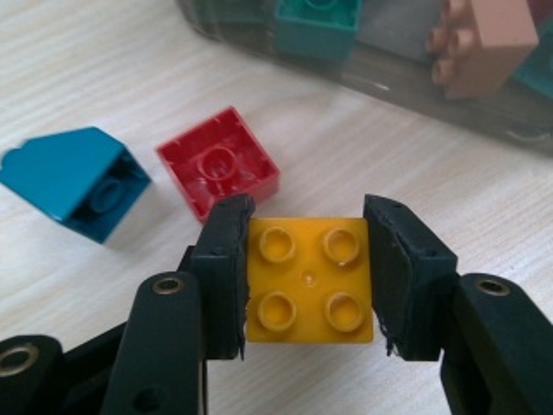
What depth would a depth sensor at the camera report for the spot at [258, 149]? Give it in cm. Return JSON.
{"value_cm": 13.0}
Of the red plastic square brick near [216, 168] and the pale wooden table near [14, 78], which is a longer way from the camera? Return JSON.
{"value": "pale wooden table"}
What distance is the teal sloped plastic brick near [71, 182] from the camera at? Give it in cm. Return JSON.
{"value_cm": 11.7}
